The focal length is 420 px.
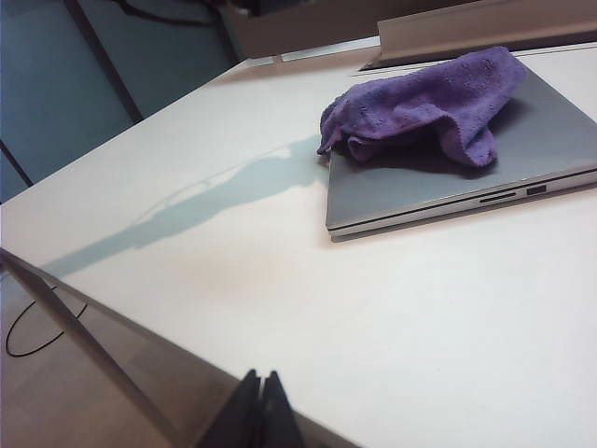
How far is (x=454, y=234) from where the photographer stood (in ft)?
1.048

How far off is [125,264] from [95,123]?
7.796 feet

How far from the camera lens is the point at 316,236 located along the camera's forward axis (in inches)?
14.89

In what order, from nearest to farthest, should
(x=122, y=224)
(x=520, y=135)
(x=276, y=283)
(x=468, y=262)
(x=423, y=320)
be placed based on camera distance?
1. (x=423, y=320)
2. (x=468, y=262)
3. (x=276, y=283)
4. (x=520, y=135)
5. (x=122, y=224)

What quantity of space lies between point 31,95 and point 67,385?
158.7 cm

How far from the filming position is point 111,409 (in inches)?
49.62

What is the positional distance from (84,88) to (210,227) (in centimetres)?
240.3

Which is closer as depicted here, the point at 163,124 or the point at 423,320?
the point at 423,320

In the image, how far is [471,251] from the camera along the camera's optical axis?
30.0 cm

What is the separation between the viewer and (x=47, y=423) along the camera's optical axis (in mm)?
1297

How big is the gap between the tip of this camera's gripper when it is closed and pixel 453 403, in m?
0.158

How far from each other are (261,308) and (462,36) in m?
0.602

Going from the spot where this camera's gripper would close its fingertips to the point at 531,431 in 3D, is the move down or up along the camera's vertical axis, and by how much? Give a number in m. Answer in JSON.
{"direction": "down", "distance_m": 0.059}

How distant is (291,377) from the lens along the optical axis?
263 millimetres

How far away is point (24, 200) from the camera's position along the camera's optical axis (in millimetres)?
783

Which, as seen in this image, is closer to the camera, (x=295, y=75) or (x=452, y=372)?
(x=452, y=372)

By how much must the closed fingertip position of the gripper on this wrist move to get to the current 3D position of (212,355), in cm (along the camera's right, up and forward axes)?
(-5.6, -5.6, 20.4)

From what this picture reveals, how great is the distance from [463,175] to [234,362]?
8.99 inches

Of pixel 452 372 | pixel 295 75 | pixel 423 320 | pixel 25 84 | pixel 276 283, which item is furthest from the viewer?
pixel 25 84

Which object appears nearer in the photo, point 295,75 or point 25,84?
point 295,75

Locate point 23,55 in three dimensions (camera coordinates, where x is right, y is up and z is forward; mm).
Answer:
(-1431, 854, 2167)

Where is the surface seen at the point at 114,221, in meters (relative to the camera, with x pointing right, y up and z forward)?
(-0.248, 0.001, 0.558)

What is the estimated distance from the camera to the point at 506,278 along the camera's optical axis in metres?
0.270

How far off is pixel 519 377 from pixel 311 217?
0.764ft

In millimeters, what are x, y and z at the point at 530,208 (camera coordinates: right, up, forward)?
(168, 10, 316)

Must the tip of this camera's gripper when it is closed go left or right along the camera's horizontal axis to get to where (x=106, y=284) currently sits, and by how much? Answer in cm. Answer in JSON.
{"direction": "left", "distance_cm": 19.1}

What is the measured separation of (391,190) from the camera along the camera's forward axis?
0.363 metres
